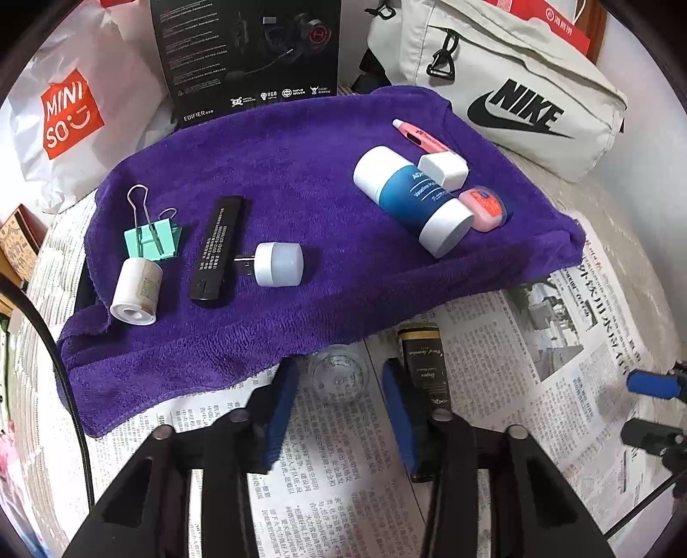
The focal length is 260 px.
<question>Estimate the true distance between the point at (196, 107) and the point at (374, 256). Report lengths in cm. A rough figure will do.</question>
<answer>About 30 centimetres apart.</answer>
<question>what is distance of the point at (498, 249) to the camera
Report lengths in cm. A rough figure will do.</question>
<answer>Close to 12 centimetres.</answer>
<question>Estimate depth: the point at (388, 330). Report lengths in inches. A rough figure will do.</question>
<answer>Depth: 5 inches.</answer>
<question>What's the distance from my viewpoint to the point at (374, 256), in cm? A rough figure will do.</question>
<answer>About 15 centimetres from the camera.</answer>
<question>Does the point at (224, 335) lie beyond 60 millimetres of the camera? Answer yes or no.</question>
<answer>Yes</answer>
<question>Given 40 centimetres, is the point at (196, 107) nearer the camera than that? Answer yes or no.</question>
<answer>Yes</answer>
